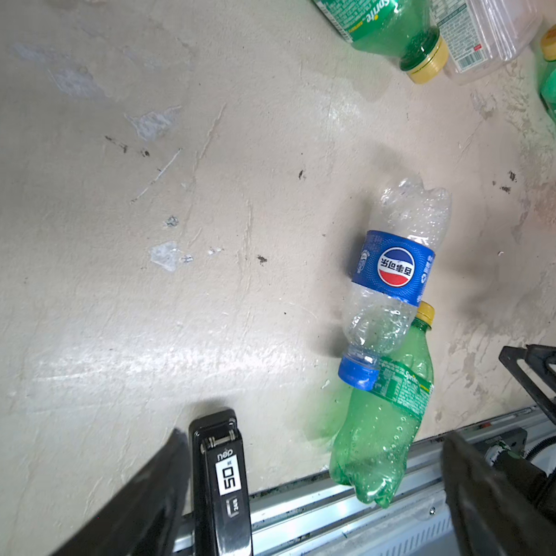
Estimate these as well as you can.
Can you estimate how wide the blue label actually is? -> 52 millimetres
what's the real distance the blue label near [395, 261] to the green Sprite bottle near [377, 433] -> 129 millimetres
